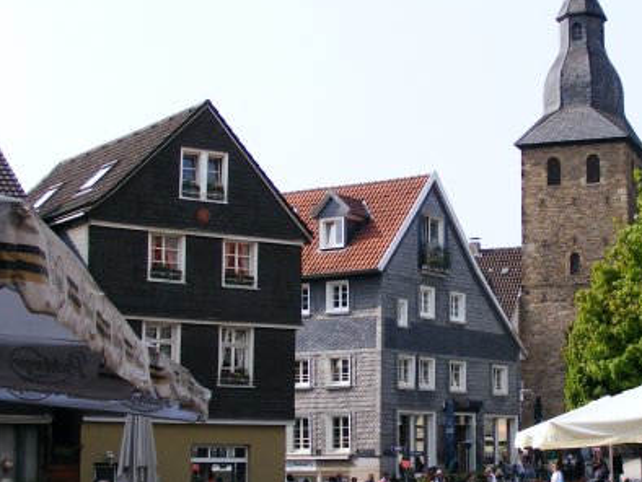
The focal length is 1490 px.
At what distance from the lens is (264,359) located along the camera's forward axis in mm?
46710

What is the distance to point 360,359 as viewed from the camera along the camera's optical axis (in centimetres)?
5781

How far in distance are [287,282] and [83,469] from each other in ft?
30.0

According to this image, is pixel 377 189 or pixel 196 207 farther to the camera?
pixel 377 189

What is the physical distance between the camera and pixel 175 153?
4589 cm

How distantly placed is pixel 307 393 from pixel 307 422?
1.16 m

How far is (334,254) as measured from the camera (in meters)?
59.6

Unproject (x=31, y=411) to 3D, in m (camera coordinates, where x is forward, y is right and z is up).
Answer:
(41.50, -7.93, -4.69)

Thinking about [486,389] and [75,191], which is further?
[486,389]

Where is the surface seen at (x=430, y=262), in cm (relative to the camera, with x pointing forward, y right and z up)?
(6018, 444, -89)

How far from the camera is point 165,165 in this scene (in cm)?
4571

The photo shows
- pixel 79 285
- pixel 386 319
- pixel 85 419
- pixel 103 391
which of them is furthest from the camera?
pixel 386 319

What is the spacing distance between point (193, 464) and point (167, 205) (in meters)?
7.82

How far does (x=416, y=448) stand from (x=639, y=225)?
107 feet

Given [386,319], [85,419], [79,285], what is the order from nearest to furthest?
[79,285] < [85,419] < [386,319]

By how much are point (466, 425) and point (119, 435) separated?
22.4 meters

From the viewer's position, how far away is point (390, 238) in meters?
58.2

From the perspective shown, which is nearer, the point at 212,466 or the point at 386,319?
the point at 212,466

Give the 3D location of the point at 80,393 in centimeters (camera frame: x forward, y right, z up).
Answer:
(1064, -169, -108)

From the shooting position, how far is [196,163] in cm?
4647

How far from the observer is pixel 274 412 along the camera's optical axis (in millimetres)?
46512

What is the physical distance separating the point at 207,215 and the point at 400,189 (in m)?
15.9

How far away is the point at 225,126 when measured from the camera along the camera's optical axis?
46987 millimetres
